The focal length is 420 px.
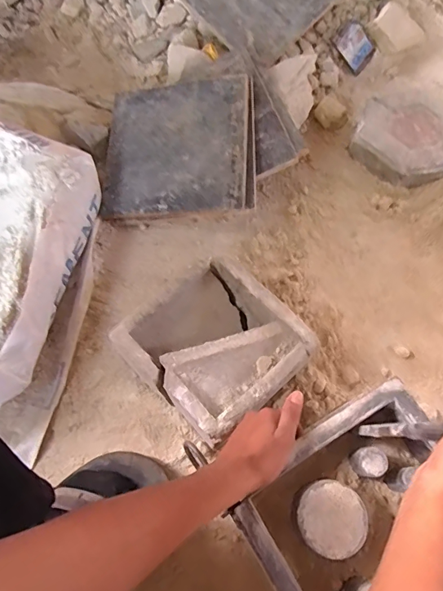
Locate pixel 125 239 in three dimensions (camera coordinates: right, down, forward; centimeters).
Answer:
(-16.9, -9.9, 74.4)

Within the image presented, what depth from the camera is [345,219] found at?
0.742m

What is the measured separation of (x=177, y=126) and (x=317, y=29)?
39.0 cm

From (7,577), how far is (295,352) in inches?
15.20

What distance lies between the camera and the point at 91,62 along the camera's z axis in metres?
0.898

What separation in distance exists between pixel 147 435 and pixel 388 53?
882mm

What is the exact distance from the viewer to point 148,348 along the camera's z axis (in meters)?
0.593

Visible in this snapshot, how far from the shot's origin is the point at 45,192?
0.648 meters

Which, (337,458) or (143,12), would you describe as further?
(143,12)

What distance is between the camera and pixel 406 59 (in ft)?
2.872

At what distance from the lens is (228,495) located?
0.397 m

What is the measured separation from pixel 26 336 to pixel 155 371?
18.9cm

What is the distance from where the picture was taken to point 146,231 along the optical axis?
745mm

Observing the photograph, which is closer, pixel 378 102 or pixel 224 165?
pixel 224 165

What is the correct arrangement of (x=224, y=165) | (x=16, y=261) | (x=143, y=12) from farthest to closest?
(x=143, y=12) > (x=224, y=165) > (x=16, y=261)

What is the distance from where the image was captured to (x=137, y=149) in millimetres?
732

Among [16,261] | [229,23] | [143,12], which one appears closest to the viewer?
[16,261]

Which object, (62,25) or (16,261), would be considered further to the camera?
(62,25)

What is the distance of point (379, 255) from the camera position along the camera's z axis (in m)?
0.712

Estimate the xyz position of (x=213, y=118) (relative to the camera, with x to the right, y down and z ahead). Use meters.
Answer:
(-0.014, -0.306, 0.728)

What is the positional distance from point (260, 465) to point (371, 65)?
2.735 feet

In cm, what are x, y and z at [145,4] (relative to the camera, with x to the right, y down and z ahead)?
(-16.1, -61.7, 89.3)

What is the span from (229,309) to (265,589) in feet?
1.195
